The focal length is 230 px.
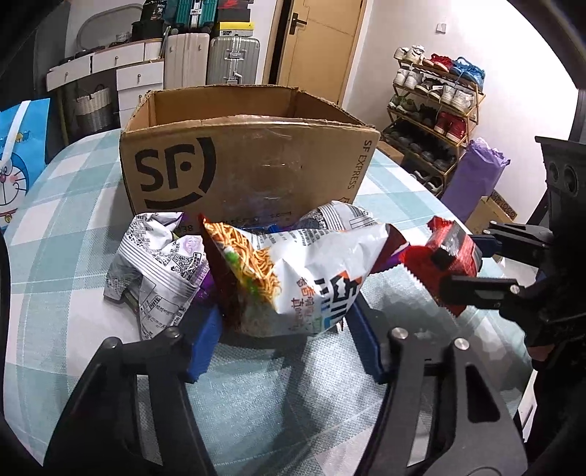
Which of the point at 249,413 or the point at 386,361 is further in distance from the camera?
the point at 249,413

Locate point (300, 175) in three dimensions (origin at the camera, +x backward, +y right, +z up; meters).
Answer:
(-0.233, 0.014, 0.059)

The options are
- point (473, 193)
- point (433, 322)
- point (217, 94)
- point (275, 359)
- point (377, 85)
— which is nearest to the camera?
point (275, 359)

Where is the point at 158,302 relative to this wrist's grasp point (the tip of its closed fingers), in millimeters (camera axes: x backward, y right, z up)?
(-7, -93, -17)

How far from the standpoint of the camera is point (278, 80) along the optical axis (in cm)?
218.7

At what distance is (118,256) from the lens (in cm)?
14.0

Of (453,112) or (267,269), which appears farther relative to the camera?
(453,112)

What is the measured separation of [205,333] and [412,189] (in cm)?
53.2

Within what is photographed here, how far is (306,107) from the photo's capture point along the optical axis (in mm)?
333

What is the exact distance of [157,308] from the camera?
0.138m

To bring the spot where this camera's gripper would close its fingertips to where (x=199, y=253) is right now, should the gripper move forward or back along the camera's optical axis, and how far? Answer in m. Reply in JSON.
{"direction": "forward", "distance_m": 0.038}

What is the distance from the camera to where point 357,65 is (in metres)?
2.356

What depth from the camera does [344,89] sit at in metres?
2.610

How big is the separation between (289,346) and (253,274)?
13.0 cm

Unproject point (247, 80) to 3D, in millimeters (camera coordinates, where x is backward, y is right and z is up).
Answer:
(-1774, -373, 1433)

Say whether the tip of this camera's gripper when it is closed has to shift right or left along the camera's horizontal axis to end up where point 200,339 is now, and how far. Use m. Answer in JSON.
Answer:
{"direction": "left", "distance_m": 0.031}

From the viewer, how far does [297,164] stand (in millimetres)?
222

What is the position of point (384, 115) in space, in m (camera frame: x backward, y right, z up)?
(-2.279, 1.172, 1.389)

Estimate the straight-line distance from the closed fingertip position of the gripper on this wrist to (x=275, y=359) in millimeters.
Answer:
85

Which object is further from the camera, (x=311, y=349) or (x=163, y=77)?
(x=163, y=77)

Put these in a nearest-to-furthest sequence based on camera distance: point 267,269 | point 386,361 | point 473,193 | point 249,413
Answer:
point 386,361, point 267,269, point 249,413, point 473,193

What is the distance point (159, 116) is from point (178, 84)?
6.163ft

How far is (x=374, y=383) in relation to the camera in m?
0.161

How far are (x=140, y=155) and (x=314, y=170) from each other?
17.3 cm

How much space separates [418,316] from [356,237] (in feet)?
0.656

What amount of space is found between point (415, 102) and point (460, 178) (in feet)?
3.119

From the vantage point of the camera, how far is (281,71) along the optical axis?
83.42 inches
